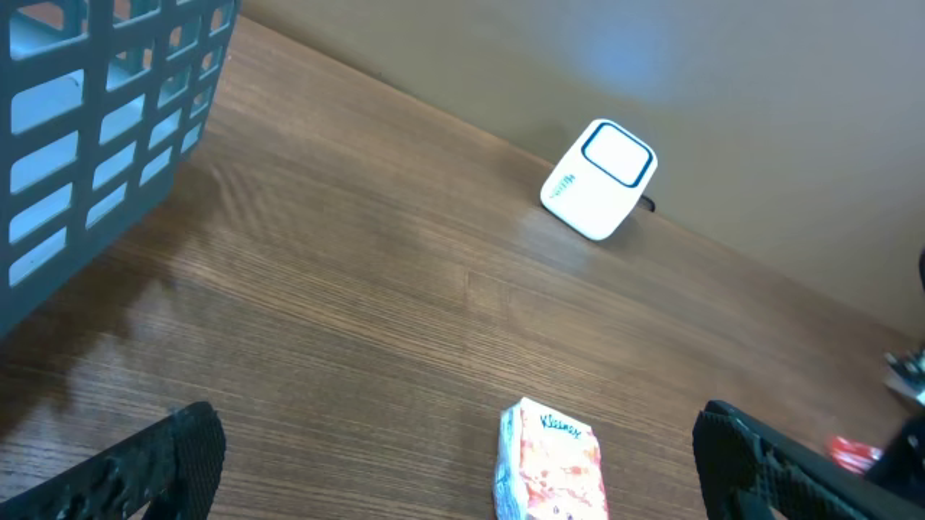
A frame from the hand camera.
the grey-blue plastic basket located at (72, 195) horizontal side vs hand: left
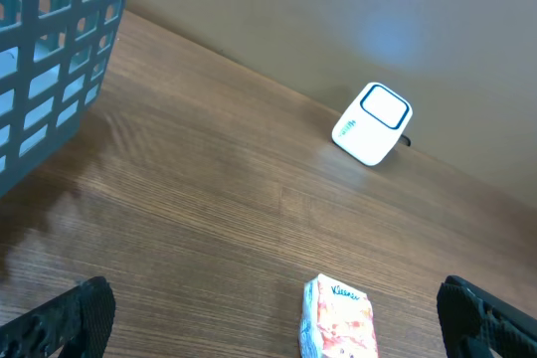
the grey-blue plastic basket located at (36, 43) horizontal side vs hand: left
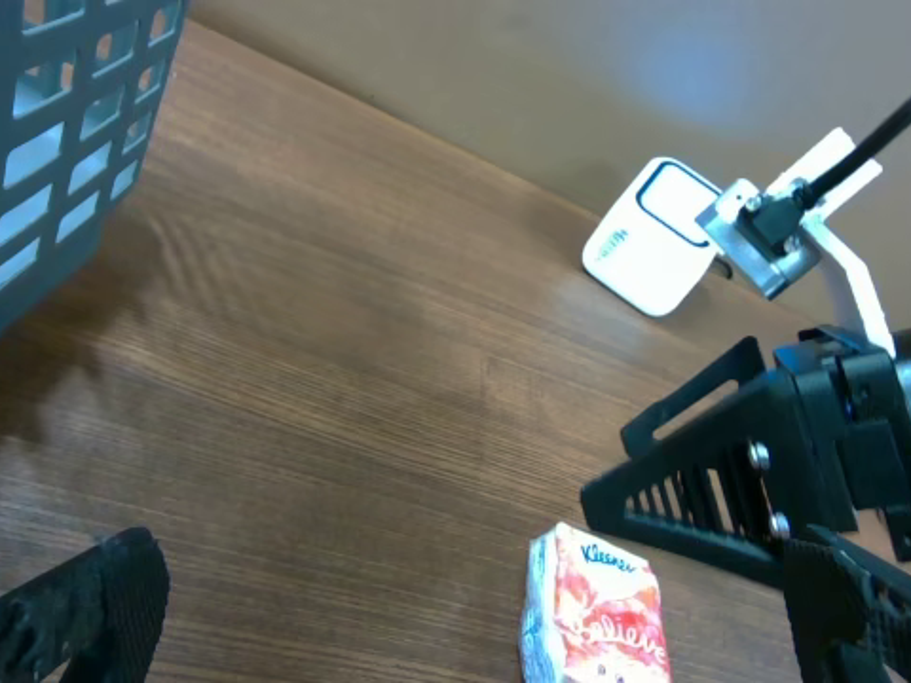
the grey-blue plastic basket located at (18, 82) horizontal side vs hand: left
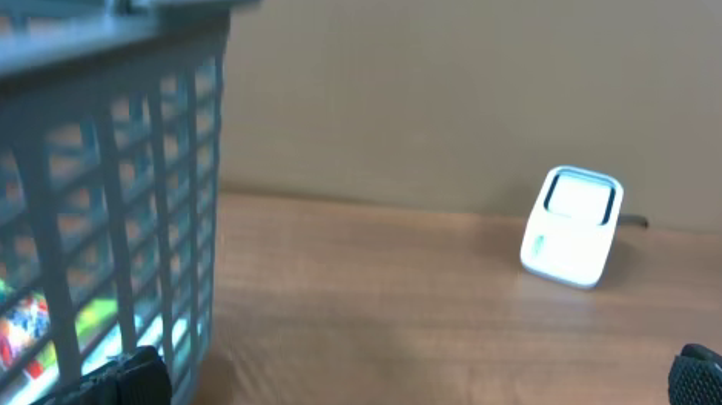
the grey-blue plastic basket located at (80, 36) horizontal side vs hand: left
